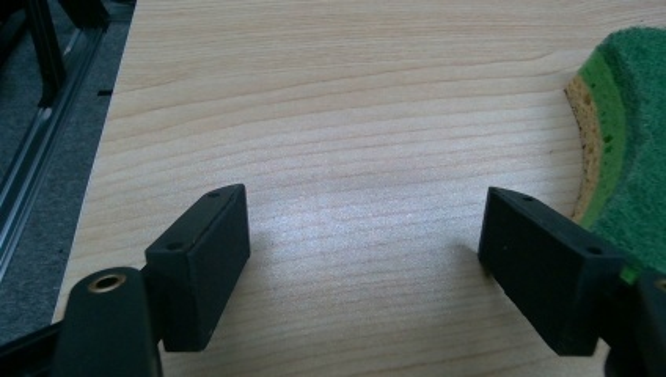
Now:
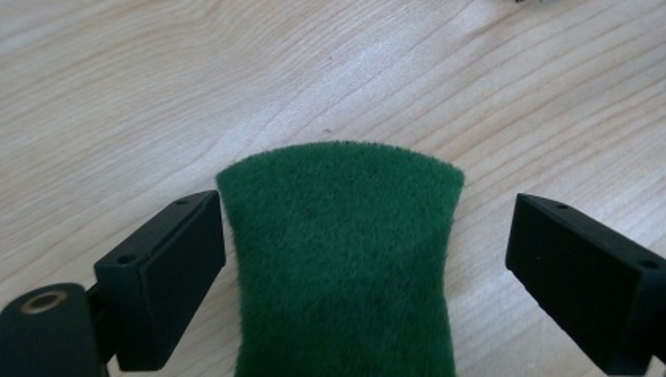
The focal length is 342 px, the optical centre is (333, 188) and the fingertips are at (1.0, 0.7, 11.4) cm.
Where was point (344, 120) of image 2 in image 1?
out of view
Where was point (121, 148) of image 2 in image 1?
[460, 34]
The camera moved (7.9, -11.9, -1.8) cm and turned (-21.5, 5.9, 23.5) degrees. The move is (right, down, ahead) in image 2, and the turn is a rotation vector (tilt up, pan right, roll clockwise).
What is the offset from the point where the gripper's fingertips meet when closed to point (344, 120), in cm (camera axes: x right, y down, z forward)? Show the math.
In image 1: out of view, so can't triangulate
Depth ≈ 13.5 cm
Right of the camera = (x - centre x) · depth / focal length = (344 - 333) · 13.5 / 342 = 0.4 cm
Down from the camera = (y - centre y) · depth / focal length = (120 - 188) · 13.5 / 342 = -2.7 cm
From the fingertips = (right, down, depth) - fingertips = (0.4, -2.7, 13.5) - (1.0, 0.7, 11.4) = (-0.6, -3.4, 2.1) cm
Between the fingers? no
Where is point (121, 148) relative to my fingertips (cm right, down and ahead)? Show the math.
In image 1: (460, 34)
Lens distortion: small
Without the rotation = (460, 34) rotated by (21.5, -5.9, -23.5) degrees = (333, -200)
Shift in y = -200 - 148 = -348 px
Pixels from centre = -200 - 188 = -388 px
Depth = (focal length · move down - pixels from centre · move ahead) / shift = (342 · (-11.9) - (-388) · (-1.8)) / (-348) = (-4069.8 - 698.4) / (-348) = -4768.2 / (-348) = 13.7 cm
Right of the camera = (x - centre x) · depth / focal length = (121 - 333) · 13.7 / 342 = -8.5 cm
Down from the camera = (y - centre y) · depth / focal length = (148 - 188) · 13.7 / 342 = -1.6 cm
From the fingertips = (right, down, depth) - fingertips = (-8.5, -1.6, 13.7) - (1.0, 0.7, 11.4) = (-9.5, -2.3, 2.3) cm
Between the fingers? no
